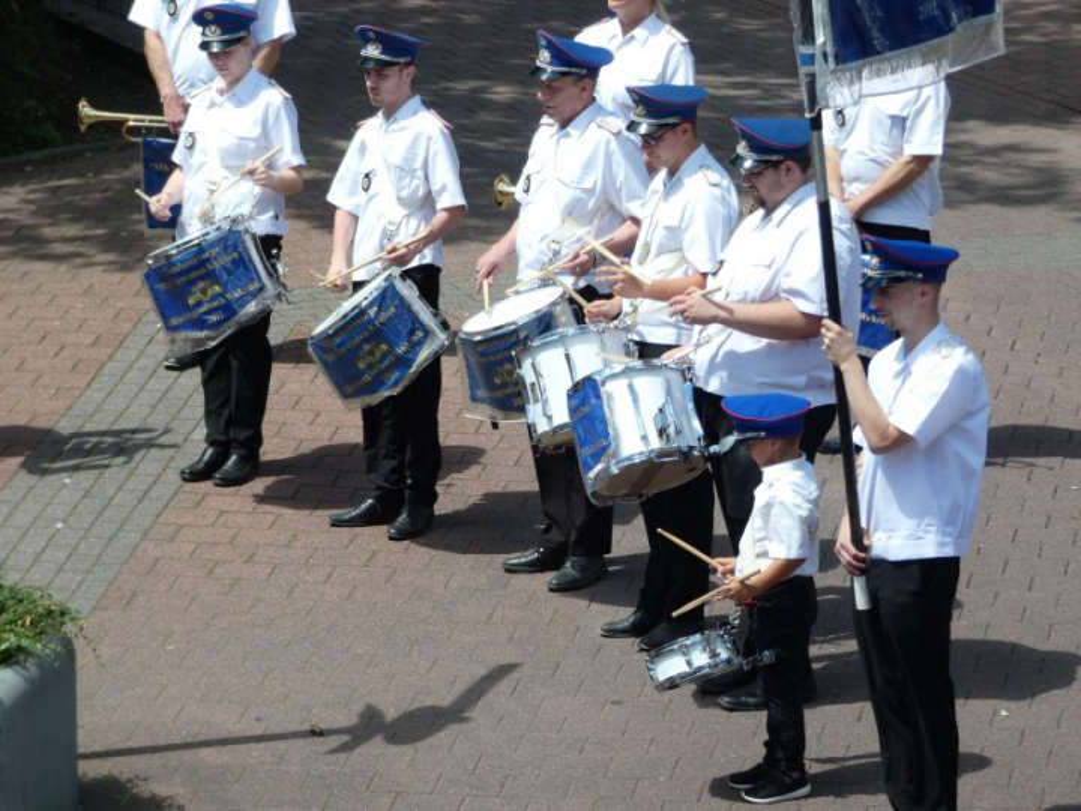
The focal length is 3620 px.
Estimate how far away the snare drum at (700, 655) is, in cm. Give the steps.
Opposite edges: (647, 674), (736, 646)
Actual size: about 27.9 cm
Size in the image = sqrt((736 - 647)^2 + (674 - 646)^2) = 93 px
Depth = focal length * actual size / size in the image = 3620 * 27.9 / 93 = 1086.0 cm
